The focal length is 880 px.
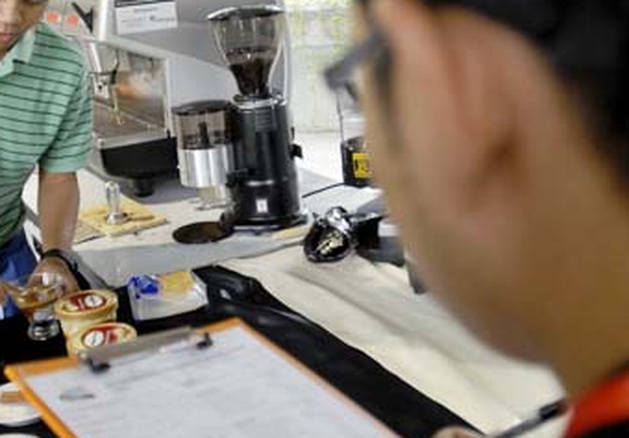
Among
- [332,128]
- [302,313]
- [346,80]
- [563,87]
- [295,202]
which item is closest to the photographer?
[563,87]

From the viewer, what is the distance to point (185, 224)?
204 cm

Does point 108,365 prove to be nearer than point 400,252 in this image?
Yes

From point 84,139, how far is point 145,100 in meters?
0.47

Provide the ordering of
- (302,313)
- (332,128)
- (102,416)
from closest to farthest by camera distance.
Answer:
(102,416), (302,313), (332,128)

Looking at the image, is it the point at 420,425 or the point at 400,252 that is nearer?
the point at 420,425

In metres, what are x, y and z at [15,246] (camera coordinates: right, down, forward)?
(-0.69, 0.06, 2.01)

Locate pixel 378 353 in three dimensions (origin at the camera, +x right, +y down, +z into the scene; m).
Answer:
(0.09, 0.19, 1.27)

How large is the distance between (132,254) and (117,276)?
4.0 inches

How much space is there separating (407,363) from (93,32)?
1451 millimetres

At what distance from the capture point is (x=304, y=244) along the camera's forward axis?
1726 mm

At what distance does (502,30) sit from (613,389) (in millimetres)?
151

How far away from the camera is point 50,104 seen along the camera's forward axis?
1914mm

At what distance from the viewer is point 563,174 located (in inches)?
14.6

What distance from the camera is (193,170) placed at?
1.92 metres

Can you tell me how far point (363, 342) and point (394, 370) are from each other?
0.10m

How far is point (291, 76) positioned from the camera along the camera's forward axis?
7.60 feet

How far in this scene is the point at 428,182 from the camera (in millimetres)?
410

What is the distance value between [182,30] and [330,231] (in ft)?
2.60

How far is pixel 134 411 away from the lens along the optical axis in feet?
3.31

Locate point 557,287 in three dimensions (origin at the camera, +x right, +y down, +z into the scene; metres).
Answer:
(0.11, 0.03, 0.41)

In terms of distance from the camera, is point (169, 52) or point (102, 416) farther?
point (169, 52)

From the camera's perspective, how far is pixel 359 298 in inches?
59.0
